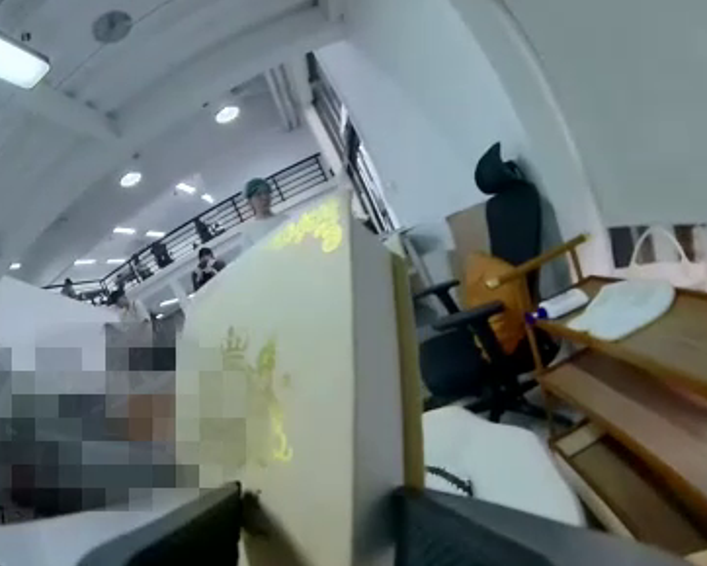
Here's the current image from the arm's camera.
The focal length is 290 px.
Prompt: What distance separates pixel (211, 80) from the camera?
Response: It's roughly 2017 millimetres from the lens.

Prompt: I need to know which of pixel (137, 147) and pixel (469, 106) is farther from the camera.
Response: Pixel (137, 147) is further away.

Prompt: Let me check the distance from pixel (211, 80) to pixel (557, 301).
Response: ~2657 millimetres

